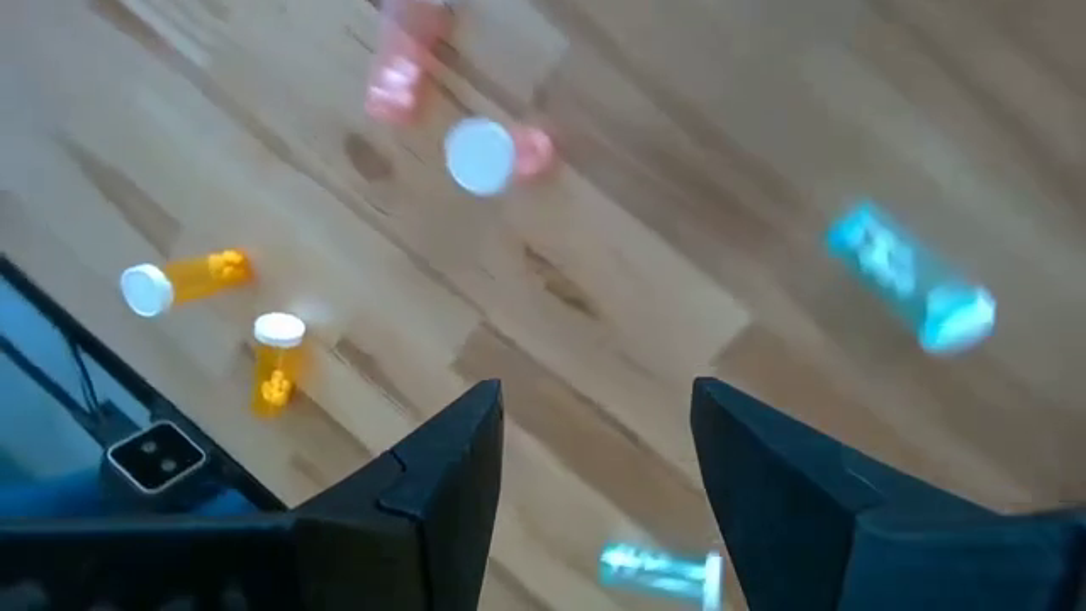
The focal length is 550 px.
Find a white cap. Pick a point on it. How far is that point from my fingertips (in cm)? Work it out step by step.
Where the fingertips would meet: at (608, 400), depth ≈ 10.9 cm
White cap: at (145, 282), depth ≈ 27.7 cm
Ahead = object depth − fingertip depth = 27.7 − 10.9 = 16.8 cm
Right of the fingertips ≈ -21.9 cm
Down from the fingertips ≈ -3.1 cm
Total distance = √(ahead² + right² + down²) = √(16.8² + (-21.9)² + (-3.1)²) = 27.8 cm
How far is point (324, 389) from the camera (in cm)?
34.5
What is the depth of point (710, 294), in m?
0.260
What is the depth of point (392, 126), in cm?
27.9
